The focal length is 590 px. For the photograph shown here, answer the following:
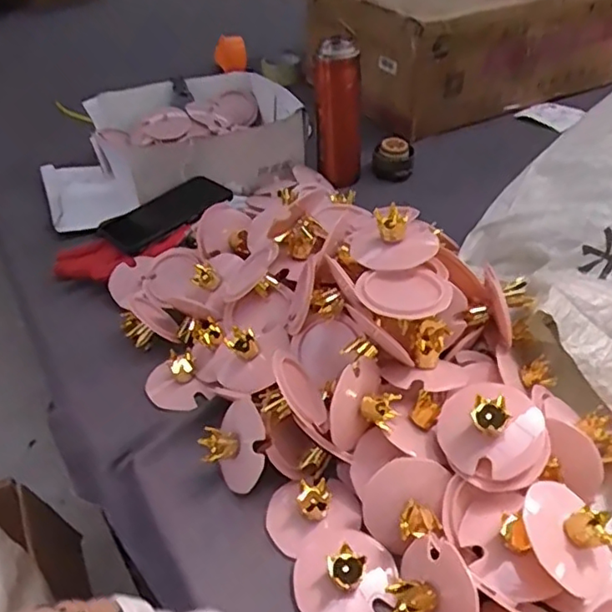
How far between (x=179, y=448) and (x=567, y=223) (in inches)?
20.13

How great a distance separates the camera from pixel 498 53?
1.06 meters

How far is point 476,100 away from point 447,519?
888mm

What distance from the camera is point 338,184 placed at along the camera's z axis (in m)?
0.97

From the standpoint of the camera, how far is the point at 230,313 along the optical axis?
2.053 ft

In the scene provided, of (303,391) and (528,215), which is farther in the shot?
(528,215)

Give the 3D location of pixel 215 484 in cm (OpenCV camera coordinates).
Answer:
(-8.0, 15.9, 52.8)

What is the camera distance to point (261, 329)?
60.3cm

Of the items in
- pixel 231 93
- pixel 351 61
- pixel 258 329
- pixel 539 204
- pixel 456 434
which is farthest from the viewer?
pixel 231 93

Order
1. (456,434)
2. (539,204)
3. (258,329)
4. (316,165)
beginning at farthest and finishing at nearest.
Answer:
(316,165) → (539,204) → (258,329) → (456,434)

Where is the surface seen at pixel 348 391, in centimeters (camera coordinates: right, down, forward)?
(3.4, 6.9, 48.0)

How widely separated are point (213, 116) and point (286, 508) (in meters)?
0.78

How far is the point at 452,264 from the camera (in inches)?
21.89

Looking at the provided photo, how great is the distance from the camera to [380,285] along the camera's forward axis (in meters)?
0.49

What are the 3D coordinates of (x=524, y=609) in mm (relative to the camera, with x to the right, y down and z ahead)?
(147, 205, 401)

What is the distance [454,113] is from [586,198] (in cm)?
46.0

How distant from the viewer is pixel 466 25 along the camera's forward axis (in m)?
0.98

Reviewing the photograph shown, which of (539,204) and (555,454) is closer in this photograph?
(555,454)

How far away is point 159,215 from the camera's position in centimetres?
89.6

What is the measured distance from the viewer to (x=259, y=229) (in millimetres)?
717

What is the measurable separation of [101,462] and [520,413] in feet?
1.27

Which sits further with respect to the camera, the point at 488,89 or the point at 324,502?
the point at 488,89

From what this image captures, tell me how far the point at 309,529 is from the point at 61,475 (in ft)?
3.75
